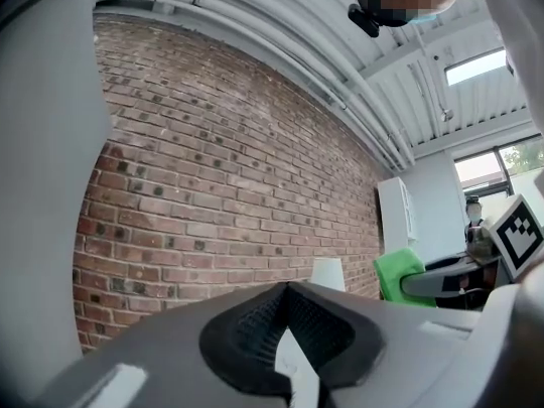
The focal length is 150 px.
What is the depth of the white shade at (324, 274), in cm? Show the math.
Physical span ≈ 12.8 cm
Edge pixels: (312, 274), (343, 274)
Span in pixels = 343 - 312 = 31 px
Distance from the camera = focal length × physical span / span in pixels = 150 × 12.8 / 31 = 61.9 cm
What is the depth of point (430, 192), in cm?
218.6
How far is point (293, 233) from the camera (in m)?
0.817
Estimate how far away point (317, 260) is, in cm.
62.5
